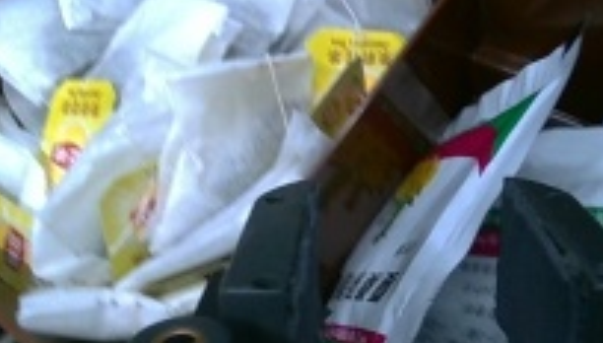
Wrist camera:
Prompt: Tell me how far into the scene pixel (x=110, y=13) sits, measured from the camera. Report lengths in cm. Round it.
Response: 19 cm

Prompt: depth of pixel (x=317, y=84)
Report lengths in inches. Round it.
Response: 6 in

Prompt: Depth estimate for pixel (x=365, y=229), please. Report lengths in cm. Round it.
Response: 15 cm

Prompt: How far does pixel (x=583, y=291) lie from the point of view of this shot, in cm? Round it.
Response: 7 cm

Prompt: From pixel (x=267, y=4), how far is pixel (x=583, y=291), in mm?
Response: 118 mm

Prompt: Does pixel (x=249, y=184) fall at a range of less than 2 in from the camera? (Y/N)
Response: N

